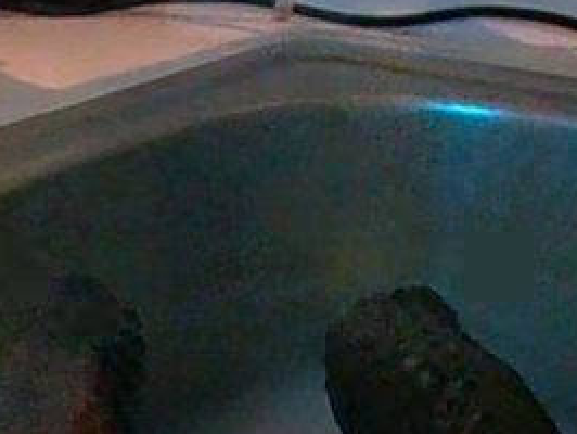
- Which lies at the greater depth: pixel (16,185) or pixel (486,411)?
- pixel (16,185)
- Check whether the distance from the camera to pixel (165,50) is below 710 mm.
- Yep
- Please verify whether the lens is less than 600 mm from pixel (209,139).
- Yep
- between pixel (14,259) and pixel (411,372) which is further from camera
- It's pixel (14,259).
- What distance separates pixel (402,144) from the camera in mm?
- 368 mm or so.
- How far would I have to move to get from pixel (486,411) to pixel (165,50) in a straight line in mm?
- 375 mm
